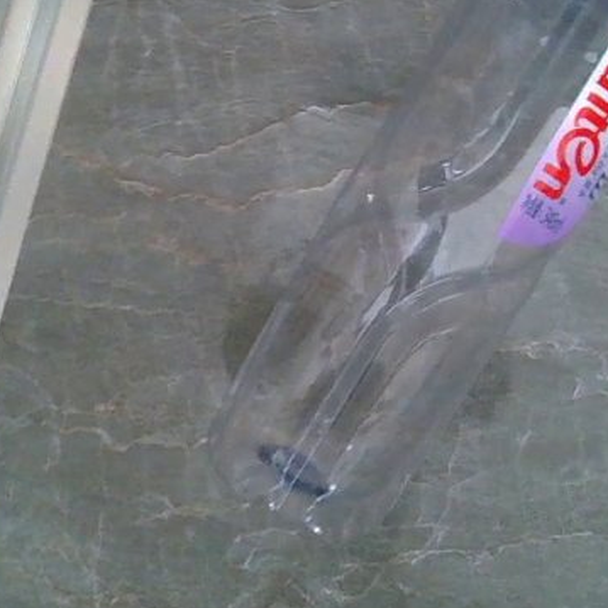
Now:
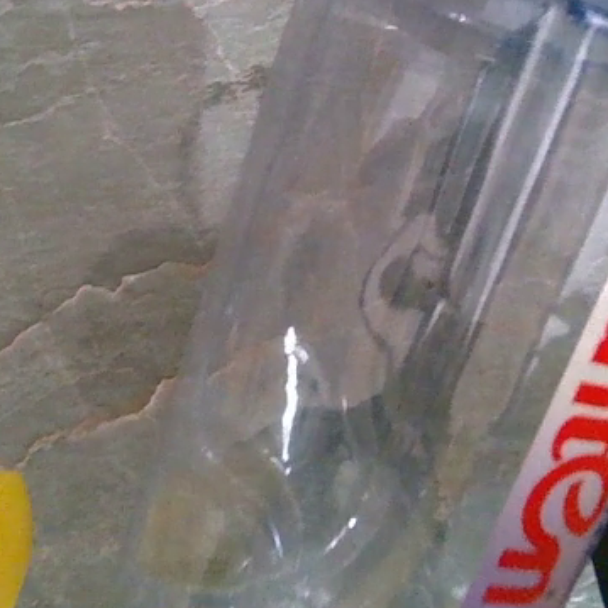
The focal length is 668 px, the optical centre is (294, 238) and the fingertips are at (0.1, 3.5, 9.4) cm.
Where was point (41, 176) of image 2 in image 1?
[306, 41]
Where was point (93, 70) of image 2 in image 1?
out of view
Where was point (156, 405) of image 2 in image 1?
[336, 184]
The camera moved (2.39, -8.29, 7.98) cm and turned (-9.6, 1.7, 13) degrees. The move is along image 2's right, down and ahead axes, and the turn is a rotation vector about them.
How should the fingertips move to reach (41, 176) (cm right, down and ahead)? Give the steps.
Same point in image 1: (306, 41)
Lens distortion: small
With the camera's turn undone = (306, 41) rotated by (9.6, -1.7, -13) degrees = (226, -83)
Shift in y = -83 − 176 = -259 px
Pixels from centre = -83 − 238 = -321 px
Depth = (focal length × move down − pixels from centre × move ahead) / shift = (668 × (-8.29) − (-321) × 7.98) / (-259) = (-5537.72 − (-2561.58)) / (-259) = -2976.14 / (-259) = 11.5 cm
Right of the camera = (x − centre x) × depth / focal length = (41 − 294) × 11.5 / 668 = -4.4 cm
Down from the camera = (y − centre y) × depth / focal length = (176 − 238) × 11.5 / 668 = -1.1 cm
From the fingertips = (right, down, depth) − fingertips = (-4.4, -1.1, 11.5) − (0.1, 3.5, 9.4) = (-4.5, -4.6, 2.1) cm
Between the fingers? no
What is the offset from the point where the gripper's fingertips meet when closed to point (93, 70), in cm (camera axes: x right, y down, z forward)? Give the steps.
Same point in image 1: out of view, so can't triangulate
Estimated depth ≈ 11.0 cm
Right of the camera = (x − centre x) × depth / focal length = (93 − 294) × 11.0 / 668 = -3.3 cm
Down from the camera = (y − centre y) × depth / focal length = (70 − 238) × 11.0 / 668 = -2.8 cm
From the fingertips = (right, down, depth) − fingertips = (-3.3, -2.8, 11.0) − (0.1, 3.5, 9.4) = (-3.4, -6.3, 1.6) cm
Between the fingers? no
